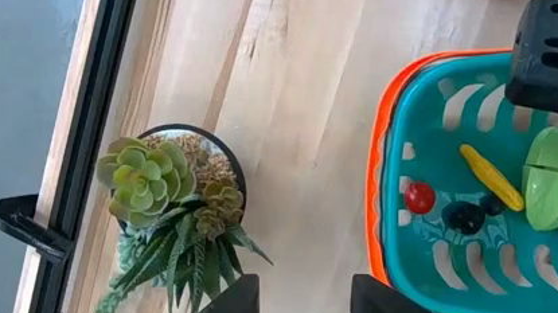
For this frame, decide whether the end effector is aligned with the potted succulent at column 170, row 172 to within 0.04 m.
No
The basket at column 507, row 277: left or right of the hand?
Right
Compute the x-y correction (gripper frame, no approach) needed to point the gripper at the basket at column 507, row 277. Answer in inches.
Right: 6.7 in / down: 3.9 in
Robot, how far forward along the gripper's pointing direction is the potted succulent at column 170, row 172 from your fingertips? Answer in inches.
7.8 in
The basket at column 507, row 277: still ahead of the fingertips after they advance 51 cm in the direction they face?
No
